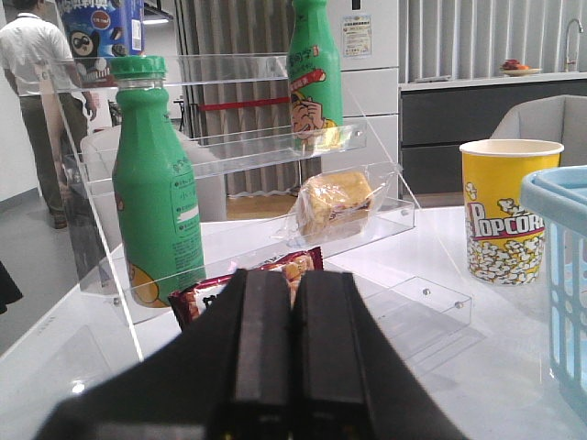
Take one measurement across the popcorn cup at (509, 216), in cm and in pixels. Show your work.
Real size ≈ 19.1 cm
Opposite edges: (508, 284), (511, 140)
Size in the image = √((511 - 508)² + (284 - 140)²) = 144 px
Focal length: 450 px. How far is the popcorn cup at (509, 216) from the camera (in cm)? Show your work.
Depth = focal length × real size / size in the image = 450 × 19.1 / 144 = 59.7 cm
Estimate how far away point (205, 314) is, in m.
0.090
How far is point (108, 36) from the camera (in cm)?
45.7
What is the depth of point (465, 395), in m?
0.395
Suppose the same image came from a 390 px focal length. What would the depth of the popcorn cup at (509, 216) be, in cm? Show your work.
Depth = focal length × real size / size in the image = 390 × 19.1 / 144 = 51.7 cm
